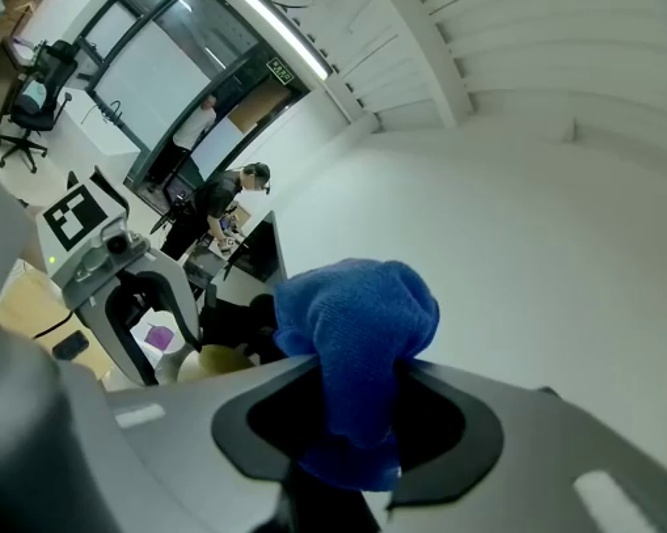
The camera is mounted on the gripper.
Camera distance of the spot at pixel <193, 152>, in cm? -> 214cm
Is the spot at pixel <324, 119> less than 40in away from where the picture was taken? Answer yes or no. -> no
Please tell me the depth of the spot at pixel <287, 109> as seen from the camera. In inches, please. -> 77in
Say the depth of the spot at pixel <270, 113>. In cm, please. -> 212cm
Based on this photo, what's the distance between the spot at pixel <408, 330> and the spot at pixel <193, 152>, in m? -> 3.17m
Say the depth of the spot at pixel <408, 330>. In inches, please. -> 4in
